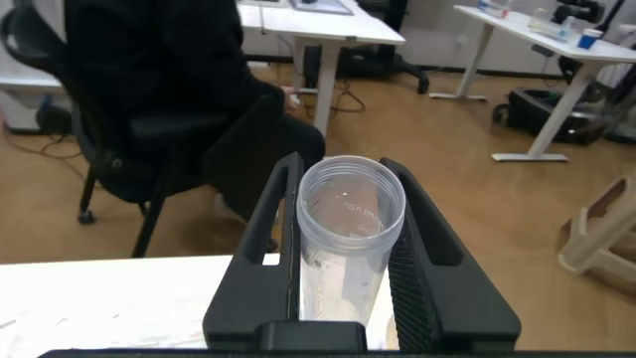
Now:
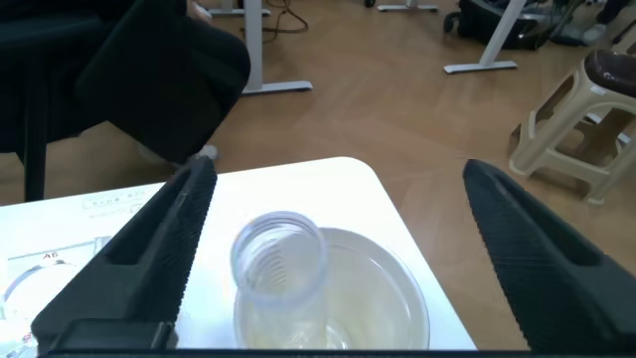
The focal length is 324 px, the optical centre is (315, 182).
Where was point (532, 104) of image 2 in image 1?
[583, 200]
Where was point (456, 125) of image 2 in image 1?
[503, 213]
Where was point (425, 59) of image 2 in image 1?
[474, 145]
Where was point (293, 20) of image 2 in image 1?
[352, 101]
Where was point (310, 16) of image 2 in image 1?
[367, 98]
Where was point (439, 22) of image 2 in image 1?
[488, 112]
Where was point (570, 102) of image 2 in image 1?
[624, 204]
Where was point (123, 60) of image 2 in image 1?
[237, 144]
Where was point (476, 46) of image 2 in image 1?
[525, 137]
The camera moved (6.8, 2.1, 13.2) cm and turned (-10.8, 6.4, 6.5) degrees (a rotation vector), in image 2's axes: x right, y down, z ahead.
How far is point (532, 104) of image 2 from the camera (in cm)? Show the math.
Same point in image 1: (583, 200)
Lens distortion: small
Corrected for the turn = (583, 200) rotated by (10.8, -6.4, -6.5) degrees = (527, 113)
Parallax in y = 113 - 104 = 9 px, too small to triangulate
Depth ≈ 180.7 cm
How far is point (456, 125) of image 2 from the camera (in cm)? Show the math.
Same point in image 1: (503, 213)
Lens distortion: small
Corrected for the turn = (503, 213) rotated by (10.8, -6.4, -6.5) degrees = (457, 133)
Parallax in y = 133 - 125 = 8 px, too small to triangulate
Depth ≈ 159.8 cm
